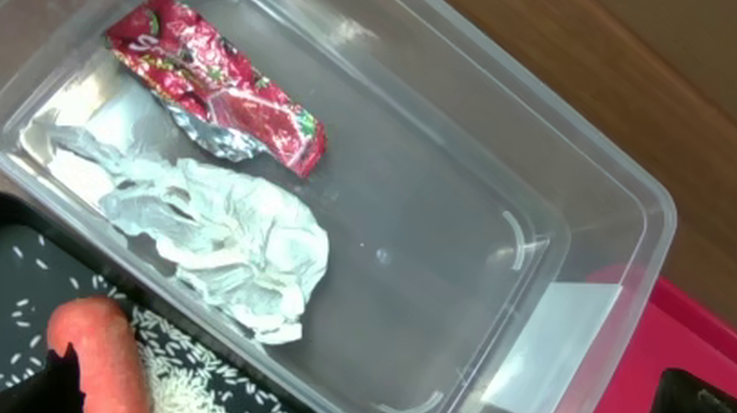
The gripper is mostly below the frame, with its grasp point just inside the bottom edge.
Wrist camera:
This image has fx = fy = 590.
Prompt: What is the projected distance from the fingertips to the carrot located at column 86, row 322 along the approach direction in cm? Leave out the unit.
Response: 15.5

Prompt: How far ahead of your fingertips is the red wrapper located at column 199, row 73, counting only the way the gripper faces in cm? Leave out the unit.
Response: 26.8

Prompt: do i go right to grab the carrot located at column 86, row 322? Yes or no?
Response: no

Prompt: Gripper needs to go left or right to reach the red wrapper located at column 199, row 73?
Response: left

